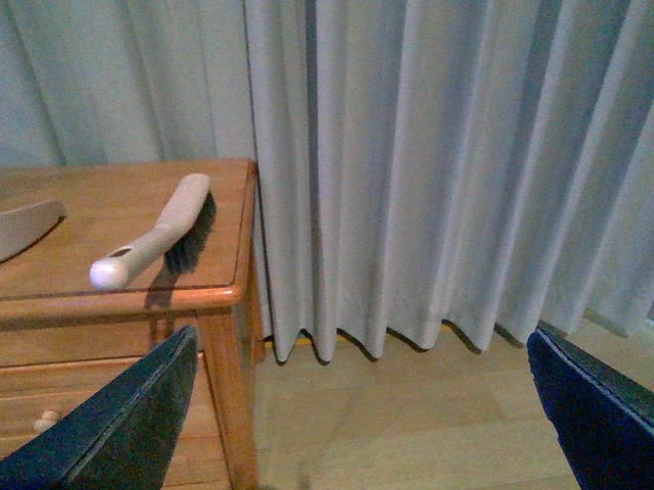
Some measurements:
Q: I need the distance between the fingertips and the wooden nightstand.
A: 17 in
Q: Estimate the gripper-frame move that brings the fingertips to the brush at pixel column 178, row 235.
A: Left by 6 in, down by 4 in, forward by 11 in
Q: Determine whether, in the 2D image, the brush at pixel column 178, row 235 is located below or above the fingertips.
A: Above
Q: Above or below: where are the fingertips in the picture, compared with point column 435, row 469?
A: Above
